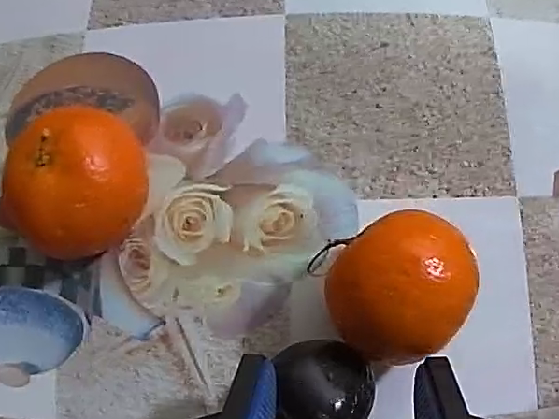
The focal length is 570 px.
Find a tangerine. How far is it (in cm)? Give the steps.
Pixel: (403, 285)
Opposite edges: (347, 343), (459, 231)
Size in pixels = sqrt((459 - 347)**2 + (343 - 231)**2) = 158 px
Actual size ~ 3.6 cm
Distance = focal length * actual size / size in pixels = 570 * 3.6 / 158 = 13.0 cm
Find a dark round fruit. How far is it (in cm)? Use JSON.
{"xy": [325, 386], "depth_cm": 12.5}
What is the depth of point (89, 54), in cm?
16.8
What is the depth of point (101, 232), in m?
0.133
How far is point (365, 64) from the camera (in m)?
0.170
